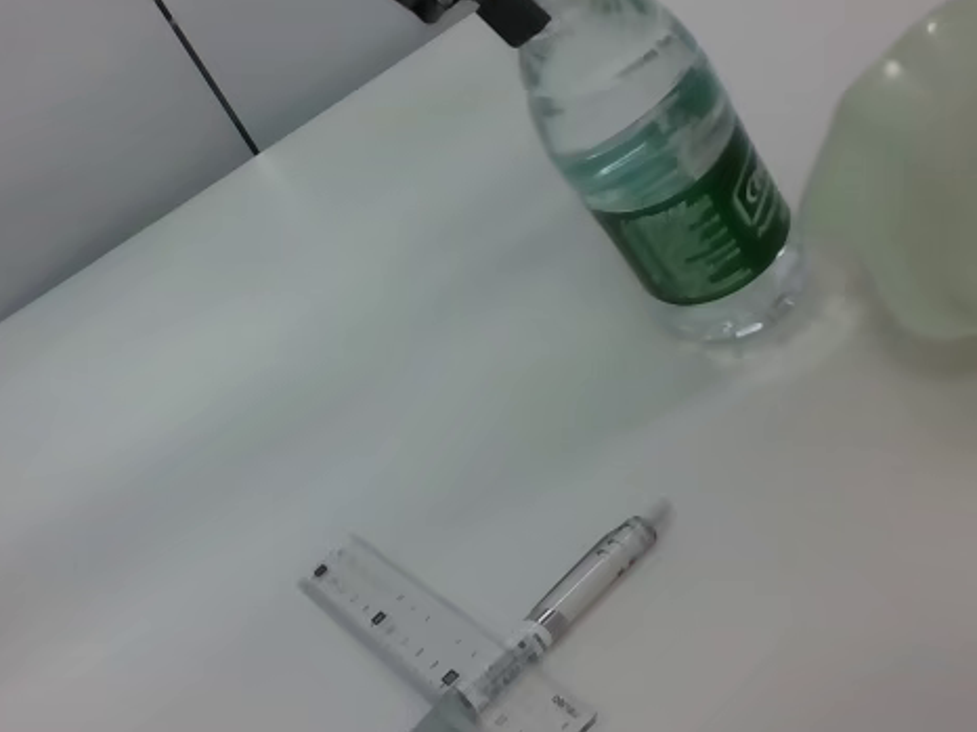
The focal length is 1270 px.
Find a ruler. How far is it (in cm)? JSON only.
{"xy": [531, 718], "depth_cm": 38.1}
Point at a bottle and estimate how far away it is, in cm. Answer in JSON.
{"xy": [638, 124], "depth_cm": 39.6}
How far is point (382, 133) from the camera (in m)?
0.770
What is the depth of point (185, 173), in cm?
84.5
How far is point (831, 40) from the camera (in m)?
0.608
